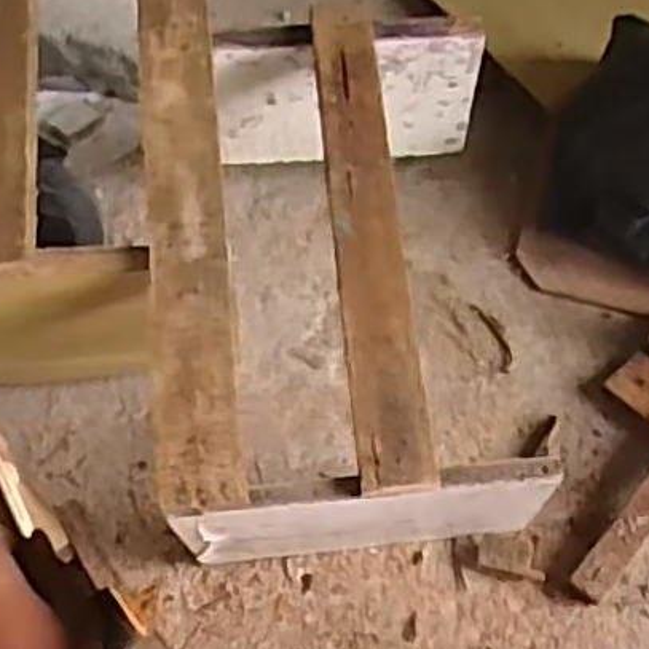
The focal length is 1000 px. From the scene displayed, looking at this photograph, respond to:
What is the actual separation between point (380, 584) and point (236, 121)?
0.390 metres

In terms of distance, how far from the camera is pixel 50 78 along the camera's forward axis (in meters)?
0.984

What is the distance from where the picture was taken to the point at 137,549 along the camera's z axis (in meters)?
0.764

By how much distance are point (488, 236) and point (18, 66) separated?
0.395 meters

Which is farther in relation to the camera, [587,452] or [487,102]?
[487,102]

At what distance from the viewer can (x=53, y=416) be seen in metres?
0.817

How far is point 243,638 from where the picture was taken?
71.9cm

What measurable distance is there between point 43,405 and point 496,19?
547mm

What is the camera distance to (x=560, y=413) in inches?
31.33

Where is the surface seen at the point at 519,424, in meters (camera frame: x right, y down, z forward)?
(0.158, 0.081, 0.796)

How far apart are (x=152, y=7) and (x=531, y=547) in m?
0.479

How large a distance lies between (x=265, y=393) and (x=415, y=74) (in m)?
0.278

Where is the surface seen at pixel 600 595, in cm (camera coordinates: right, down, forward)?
(20.1, 19.7, 69.9)

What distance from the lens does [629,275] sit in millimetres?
834

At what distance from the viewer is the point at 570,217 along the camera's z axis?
33.73 inches

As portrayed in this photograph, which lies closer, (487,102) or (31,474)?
(31,474)

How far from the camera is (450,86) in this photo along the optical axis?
812mm

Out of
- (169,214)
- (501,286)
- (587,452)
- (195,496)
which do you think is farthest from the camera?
(501,286)

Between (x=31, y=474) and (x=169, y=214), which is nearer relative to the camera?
(x=169, y=214)

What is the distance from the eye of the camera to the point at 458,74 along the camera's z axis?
80.0 centimetres

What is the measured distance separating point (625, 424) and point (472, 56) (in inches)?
12.26

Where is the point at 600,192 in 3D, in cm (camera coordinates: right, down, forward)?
(23.1, -11.1, 83.3)

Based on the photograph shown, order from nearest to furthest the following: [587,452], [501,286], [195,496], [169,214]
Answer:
[195,496], [169,214], [587,452], [501,286]
